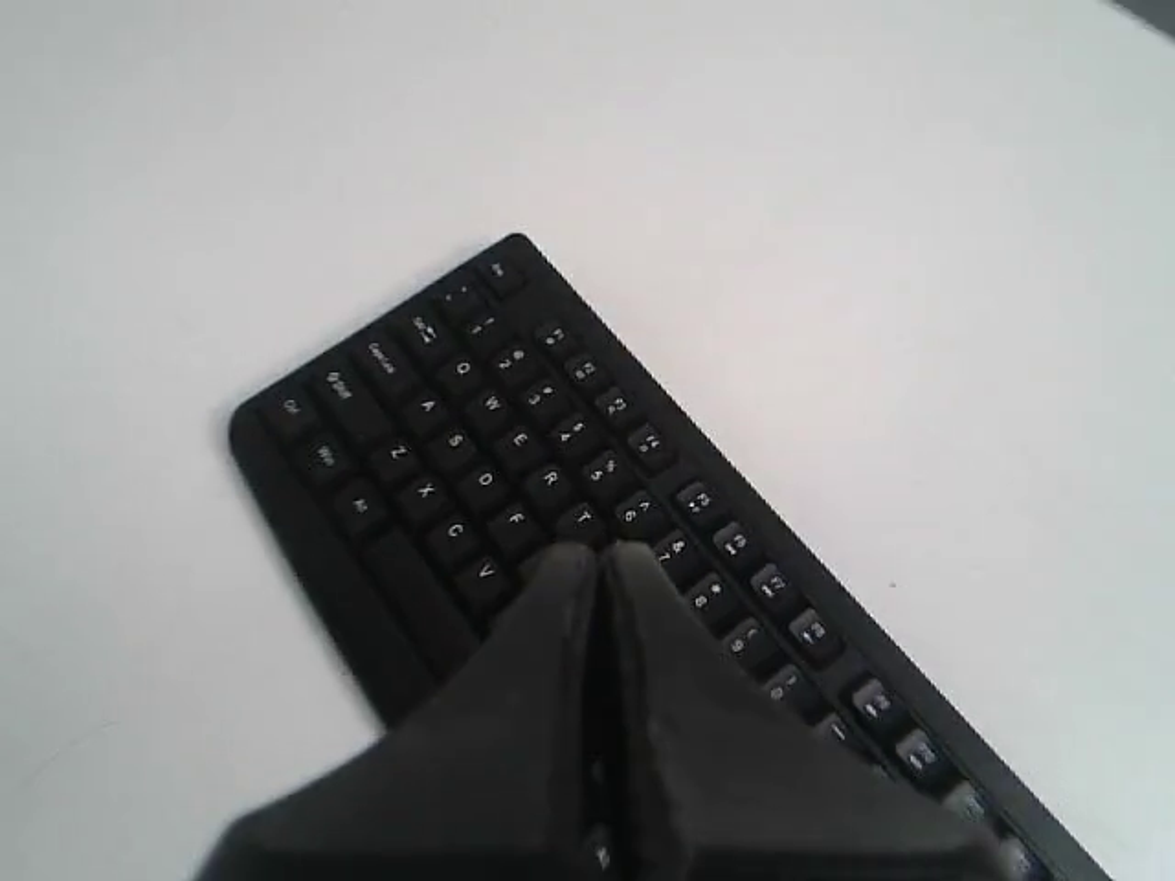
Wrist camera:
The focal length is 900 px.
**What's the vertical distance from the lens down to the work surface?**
It's 32.8 cm up.

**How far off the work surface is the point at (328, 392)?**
It's 1.9 cm up.

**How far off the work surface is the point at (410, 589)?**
It's 1.9 cm up.

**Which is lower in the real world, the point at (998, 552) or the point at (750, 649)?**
It's the point at (998, 552).

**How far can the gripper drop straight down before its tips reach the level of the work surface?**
The drop is 20.5 cm.

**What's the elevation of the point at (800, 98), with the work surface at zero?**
It's 0.0 cm up.

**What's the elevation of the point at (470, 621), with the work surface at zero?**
Its height is 2.0 cm.

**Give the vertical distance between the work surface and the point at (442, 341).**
It's 2.1 cm up.

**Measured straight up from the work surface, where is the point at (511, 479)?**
Its height is 2.0 cm.

